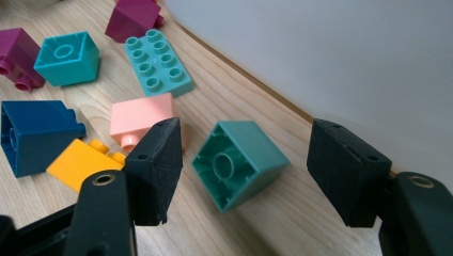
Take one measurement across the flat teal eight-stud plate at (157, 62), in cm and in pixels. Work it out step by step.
True span ≈ 3.0 cm
Opposite edges: (137, 76), (176, 56)
Apparent span = sqrt((176 - 137)^2 + (76 - 56)^2) = 44 px
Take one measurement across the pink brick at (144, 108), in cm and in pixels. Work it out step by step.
True span ≈ 3.2 cm
Opposite edges: (111, 135), (163, 94)
Apparent span = sqrt((163 - 111)^2 + (135 - 94)^2) = 66 px
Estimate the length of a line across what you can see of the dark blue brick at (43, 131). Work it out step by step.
True span ≈ 4.3 cm
Opposite edges: (43, 100), (43, 172)
Apparent span = 172 - 100 = 72 px
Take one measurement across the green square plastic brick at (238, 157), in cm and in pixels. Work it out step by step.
True span ≈ 4.5 cm
Opposite edges: (205, 187), (265, 134)
Apparent span = sqrt((265 - 205)^2 + (187 - 134)^2) = 80 px
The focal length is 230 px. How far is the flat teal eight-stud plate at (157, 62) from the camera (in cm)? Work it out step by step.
Depth = focal length * true span / apparent span = 230 * 3.0 / 44 = 15.7 cm
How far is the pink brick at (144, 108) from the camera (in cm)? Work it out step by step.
Depth = focal length * true span / apparent span = 230 * 3.2 / 66 = 11.2 cm
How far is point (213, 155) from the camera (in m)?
0.12
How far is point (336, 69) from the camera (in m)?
0.10
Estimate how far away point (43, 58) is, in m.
0.16
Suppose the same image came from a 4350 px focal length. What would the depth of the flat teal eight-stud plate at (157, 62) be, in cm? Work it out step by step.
Depth = focal length * true span / apparent span = 4350 * 3.0 / 44 = 296.6 cm
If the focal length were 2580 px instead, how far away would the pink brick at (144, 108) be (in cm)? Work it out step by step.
Depth = focal length * true span / apparent span = 2580 * 3.2 / 66 = 125.1 cm
